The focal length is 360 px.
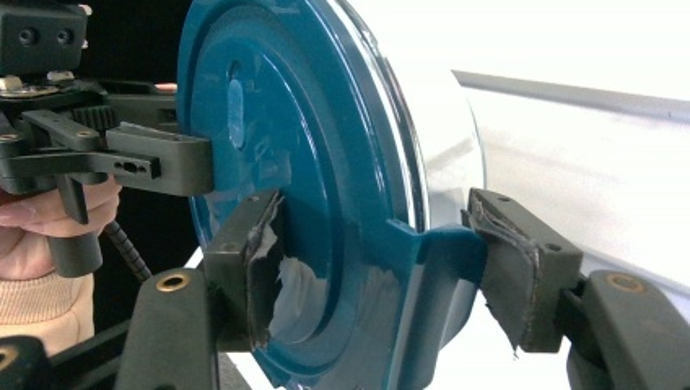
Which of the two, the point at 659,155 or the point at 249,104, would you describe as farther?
the point at 659,155

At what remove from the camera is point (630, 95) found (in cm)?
31.6

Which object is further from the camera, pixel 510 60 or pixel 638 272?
pixel 510 60

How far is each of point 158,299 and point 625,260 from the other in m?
0.320

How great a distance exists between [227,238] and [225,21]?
79 mm

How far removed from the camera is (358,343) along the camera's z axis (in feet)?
0.278

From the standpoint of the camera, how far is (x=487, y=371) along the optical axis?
292 millimetres

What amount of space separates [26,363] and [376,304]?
0.196 feet

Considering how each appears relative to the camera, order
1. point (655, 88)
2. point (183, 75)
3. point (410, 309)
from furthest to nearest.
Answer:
1. point (655, 88)
2. point (183, 75)
3. point (410, 309)

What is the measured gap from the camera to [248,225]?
0.253ft

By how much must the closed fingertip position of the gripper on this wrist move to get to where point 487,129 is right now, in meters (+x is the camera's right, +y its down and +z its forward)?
(0.144, -0.076, 0.264)

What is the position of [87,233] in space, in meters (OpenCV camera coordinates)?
(-0.146, 0.022, 0.200)

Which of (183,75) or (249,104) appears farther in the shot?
(183,75)

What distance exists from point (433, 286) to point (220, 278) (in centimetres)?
4.2

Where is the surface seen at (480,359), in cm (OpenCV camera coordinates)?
(11.6, 14.0, 29.8)

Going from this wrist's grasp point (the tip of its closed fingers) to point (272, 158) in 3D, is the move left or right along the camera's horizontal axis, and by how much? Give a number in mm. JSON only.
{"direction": "left", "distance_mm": 29}

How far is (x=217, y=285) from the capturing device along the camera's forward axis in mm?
67

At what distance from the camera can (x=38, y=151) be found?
13.6cm

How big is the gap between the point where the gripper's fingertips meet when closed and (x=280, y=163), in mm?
34

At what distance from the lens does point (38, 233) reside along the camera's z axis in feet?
0.621

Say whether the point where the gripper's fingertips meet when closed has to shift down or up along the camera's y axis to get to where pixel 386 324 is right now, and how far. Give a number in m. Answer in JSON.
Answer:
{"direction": "down", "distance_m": 0.022}

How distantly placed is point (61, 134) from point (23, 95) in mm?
52

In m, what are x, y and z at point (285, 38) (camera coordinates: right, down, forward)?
(-0.015, -0.040, 0.089)

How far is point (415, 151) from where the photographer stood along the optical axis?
0.252ft

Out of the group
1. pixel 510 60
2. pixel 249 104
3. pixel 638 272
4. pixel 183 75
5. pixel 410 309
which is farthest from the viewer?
pixel 510 60

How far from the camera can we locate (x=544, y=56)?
1.239ft

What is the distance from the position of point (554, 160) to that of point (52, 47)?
0.374 meters
